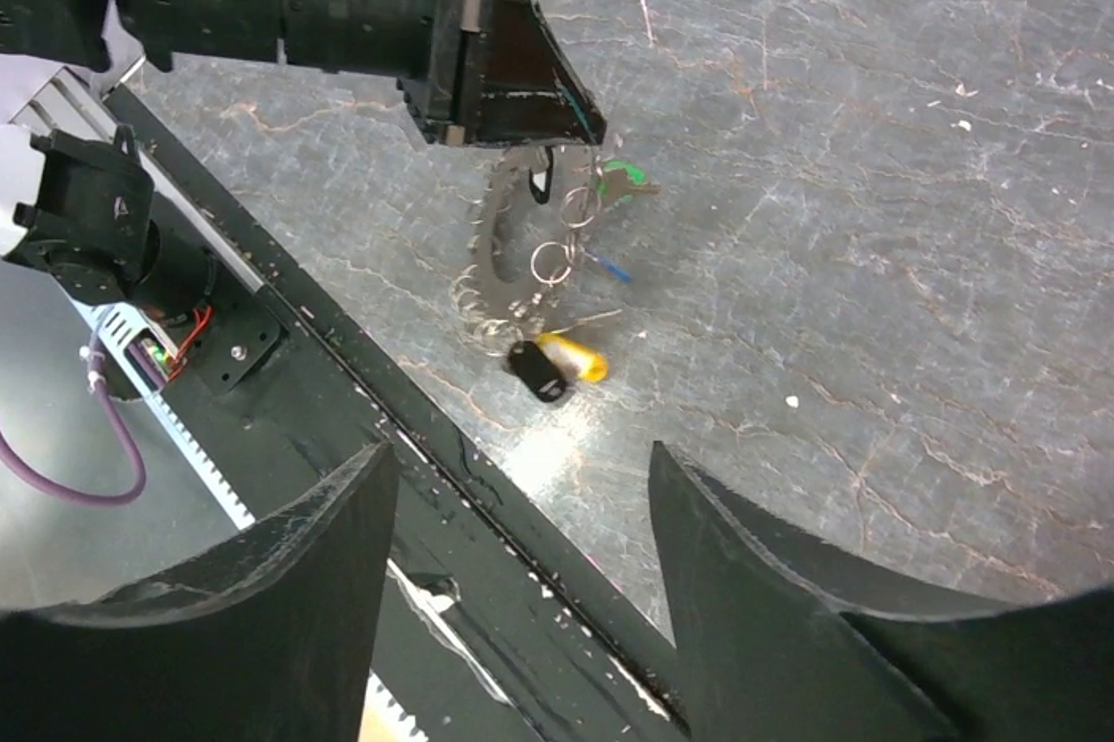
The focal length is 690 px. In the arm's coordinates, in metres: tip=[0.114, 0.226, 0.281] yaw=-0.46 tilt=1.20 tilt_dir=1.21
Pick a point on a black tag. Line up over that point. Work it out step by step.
Black tag: at (531, 367)
Where the gripper would land: (652, 543)
Gap right in the image ~ -0.068 m
Gap up in the image ~ 0.112 m
Image right, in the arm's axes = (cos(yaw), sin(yaw)) = (cos(-0.46), sin(-0.46)) = (0.896, -0.444)
Image up, in the arm's axes = (-sin(yaw), cos(yaw)) = (0.444, 0.896)
Move = gap right * image right + gap up * image up = -0.068 * (0.896, -0.444) + 0.112 * (0.444, 0.896) = (-0.011, 0.131) m
New position = tip + move = (0.114, 0.226) + (-0.011, 0.131) = (0.103, 0.357) m
Length of the move = sqrt((-0.011)**2 + 0.131**2) = 0.131 m
Lined up already (within 0.02 m)? 0.131 >= 0.02, so no
